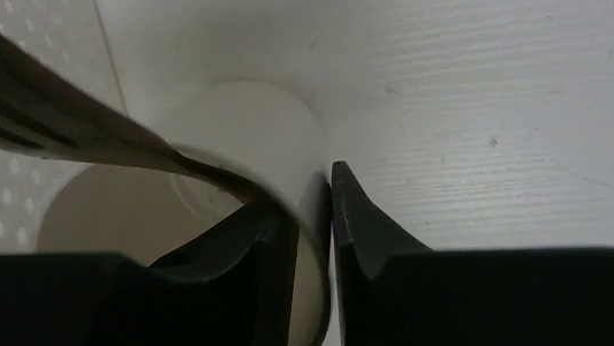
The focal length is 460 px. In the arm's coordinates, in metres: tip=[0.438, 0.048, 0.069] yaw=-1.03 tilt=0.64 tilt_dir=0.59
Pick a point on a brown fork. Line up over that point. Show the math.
Brown fork: pixel (19, 108)
Going straight down, the gripper lands at: (321, 146)
Error right in the picture ~ -0.032 m
Error up in the picture ~ 0.039 m
Picture right, in the arm's axes = (cos(yaw), sin(yaw)) = (cos(-1.03), sin(-1.03)) = (0.515, -0.857)
Picture up, in the arm's axes = (-sin(yaw), cos(yaw)) = (0.857, 0.515)
Move = error right * picture right + error up * picture up = -0.032 * (0.515, -0.857) + 0.039 * (0.857, 0.515) = (0.017, 0.048) m
New position = tip + move = (0.438, 0.048) + (0.017, 0.048) = (0.455, 0.096) m
Distance to move = sqrt(0.017**2 + 0.048**2) = 0.051 m
Lined up already (within 0.02 m)? 0.051 >= 0.02, so no
